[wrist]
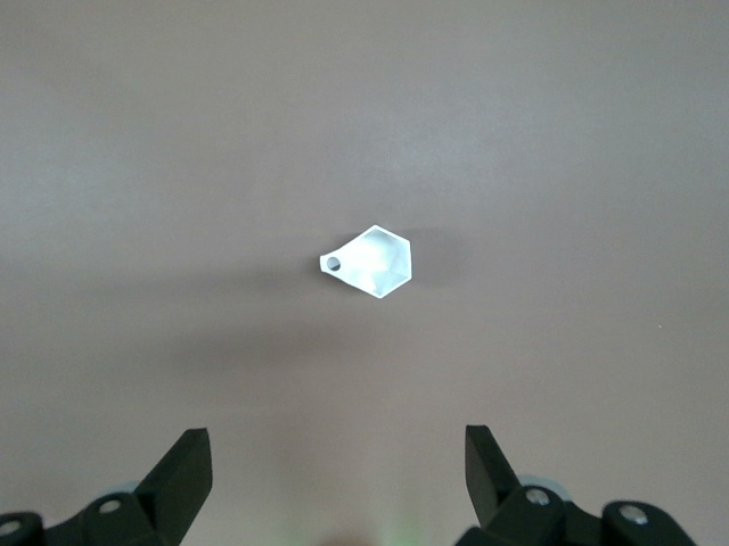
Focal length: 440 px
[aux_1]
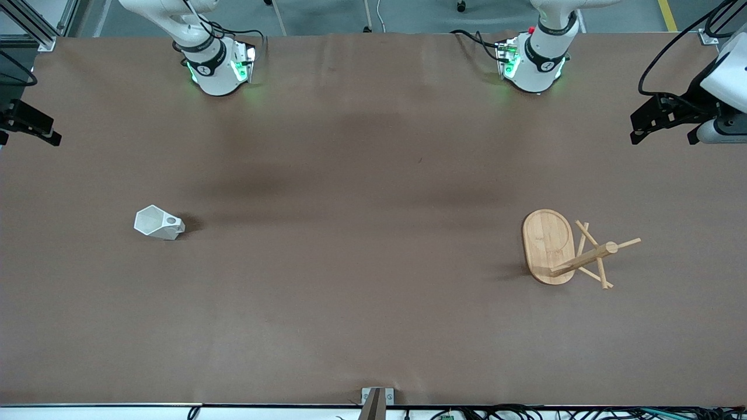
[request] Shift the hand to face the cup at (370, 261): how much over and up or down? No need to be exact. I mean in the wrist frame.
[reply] I'd say 20 millimeters to the right and 27 millimeters up.
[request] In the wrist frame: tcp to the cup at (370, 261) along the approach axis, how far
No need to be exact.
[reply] About 447 millimeters.
